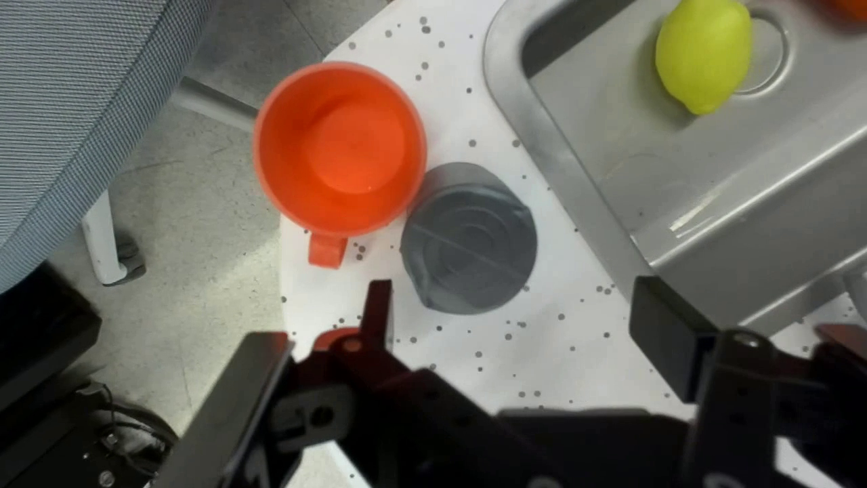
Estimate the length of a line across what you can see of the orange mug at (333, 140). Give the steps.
Physical size ≈ 5.8 cm
Opposite edges: (291, 75), (387, 224)
Size in the image = sqrt((387 - 291)^2 + (224 - 75)^2) = 177 px
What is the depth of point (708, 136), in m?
0.268
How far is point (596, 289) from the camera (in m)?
0.222
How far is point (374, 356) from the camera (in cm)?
11.1
